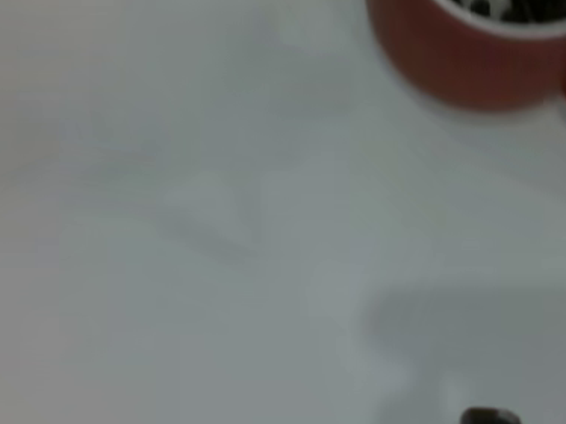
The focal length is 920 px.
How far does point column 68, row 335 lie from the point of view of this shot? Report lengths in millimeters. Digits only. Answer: 344
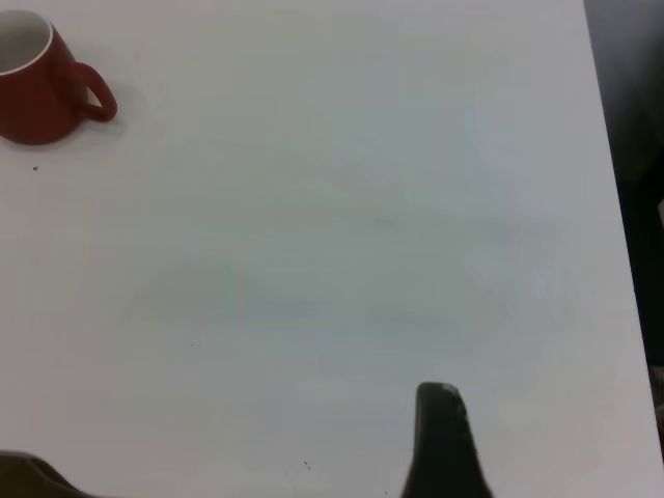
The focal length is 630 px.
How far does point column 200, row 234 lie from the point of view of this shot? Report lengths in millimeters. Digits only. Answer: 538
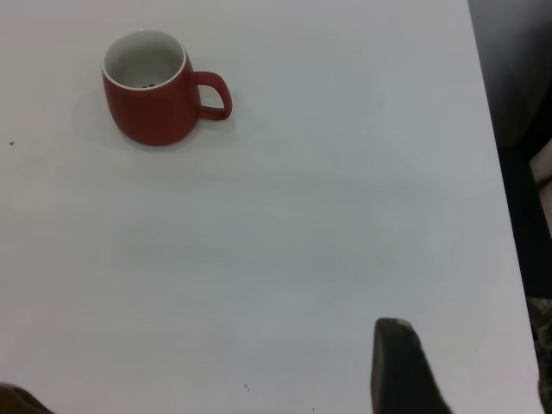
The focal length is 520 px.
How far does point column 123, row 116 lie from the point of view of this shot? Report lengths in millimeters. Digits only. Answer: 523
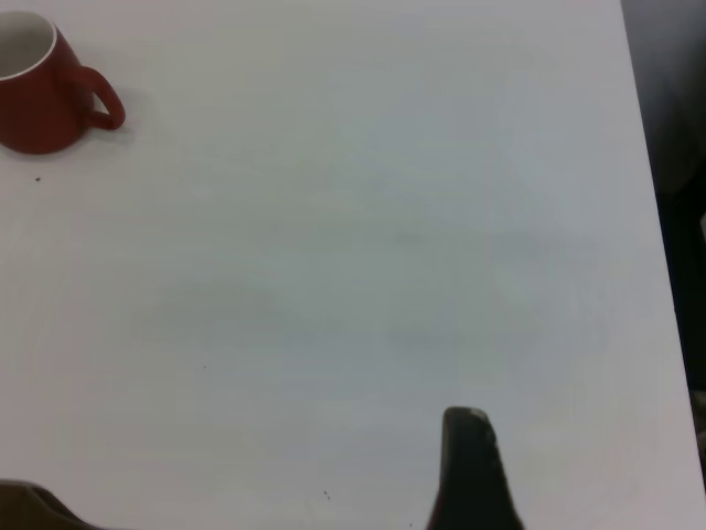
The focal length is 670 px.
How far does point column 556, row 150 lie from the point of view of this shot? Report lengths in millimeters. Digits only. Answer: 591
